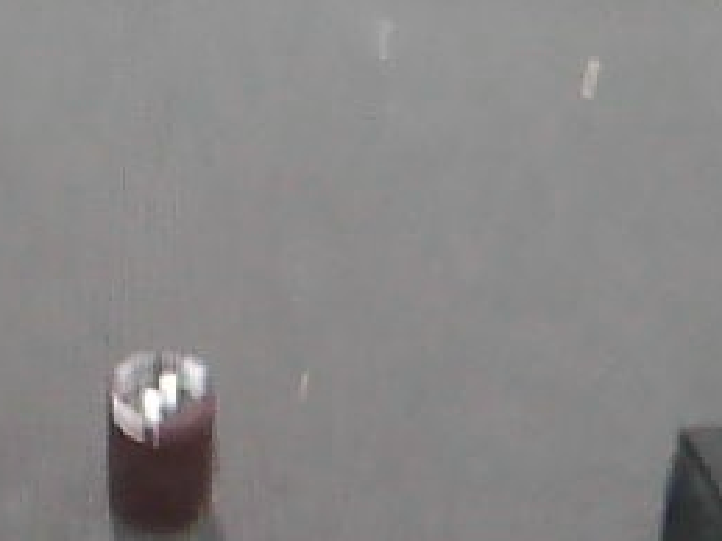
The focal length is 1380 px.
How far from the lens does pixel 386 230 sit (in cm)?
54.3

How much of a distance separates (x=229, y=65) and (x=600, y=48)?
0.608 ft

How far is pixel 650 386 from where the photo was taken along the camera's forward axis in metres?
0.49

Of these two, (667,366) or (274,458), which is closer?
(274,458)

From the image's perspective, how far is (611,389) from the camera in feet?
1.60

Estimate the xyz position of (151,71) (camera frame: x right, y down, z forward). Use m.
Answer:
(-0.095, -0.091, 0.616)

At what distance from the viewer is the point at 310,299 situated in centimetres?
50.4

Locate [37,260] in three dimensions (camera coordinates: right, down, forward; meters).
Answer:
(-0.119, -0.003, 0.502)

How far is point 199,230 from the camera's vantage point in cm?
52.7

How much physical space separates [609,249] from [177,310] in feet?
0.57

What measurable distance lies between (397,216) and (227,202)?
0.222 feet

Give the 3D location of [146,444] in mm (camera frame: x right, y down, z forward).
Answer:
(-60, 49, 386)

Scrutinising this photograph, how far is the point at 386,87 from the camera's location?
62.9 centimetres

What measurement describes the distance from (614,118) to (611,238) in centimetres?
9.4

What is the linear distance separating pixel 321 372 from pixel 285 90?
18.4 cm

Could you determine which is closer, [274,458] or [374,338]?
[274,458]

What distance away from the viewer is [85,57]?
2.025ft

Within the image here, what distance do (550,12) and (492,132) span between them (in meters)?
0.13

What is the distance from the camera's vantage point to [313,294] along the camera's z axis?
507 millimetres

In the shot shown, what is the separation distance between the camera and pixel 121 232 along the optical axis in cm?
52.0
